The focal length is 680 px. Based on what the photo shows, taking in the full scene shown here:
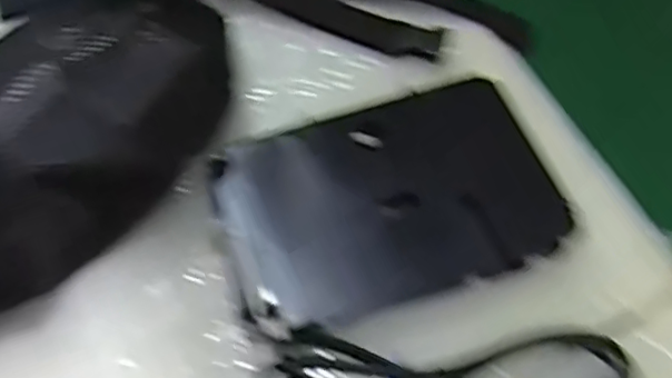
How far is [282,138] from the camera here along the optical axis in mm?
400

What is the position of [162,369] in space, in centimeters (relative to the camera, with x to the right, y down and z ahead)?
(-9.2, 9.6, 36.2)

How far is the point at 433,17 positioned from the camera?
1.546 ft

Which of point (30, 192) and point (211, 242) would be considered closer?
point (30, 192)

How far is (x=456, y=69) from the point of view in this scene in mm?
430

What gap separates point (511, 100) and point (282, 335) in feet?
0.68

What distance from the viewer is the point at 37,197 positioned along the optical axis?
13.67 inches

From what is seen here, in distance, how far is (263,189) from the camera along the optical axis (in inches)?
15.37

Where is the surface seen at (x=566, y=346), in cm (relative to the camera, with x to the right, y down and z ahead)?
(11.6, 7.9, 34.2)

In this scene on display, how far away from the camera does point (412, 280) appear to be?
0.36m

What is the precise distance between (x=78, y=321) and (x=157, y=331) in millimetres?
46

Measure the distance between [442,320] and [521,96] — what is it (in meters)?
0.17

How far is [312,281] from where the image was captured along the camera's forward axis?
37.2cm

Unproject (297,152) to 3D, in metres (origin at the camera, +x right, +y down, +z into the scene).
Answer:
(-0.022, -0.021, 0.397)

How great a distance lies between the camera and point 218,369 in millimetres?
357

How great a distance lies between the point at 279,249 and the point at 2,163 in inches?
5.80

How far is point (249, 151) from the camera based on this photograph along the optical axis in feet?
1.32

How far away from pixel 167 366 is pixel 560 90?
637 millimetres

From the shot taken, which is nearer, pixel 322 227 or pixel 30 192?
pixel 30 192

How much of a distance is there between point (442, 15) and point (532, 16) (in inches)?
12.99
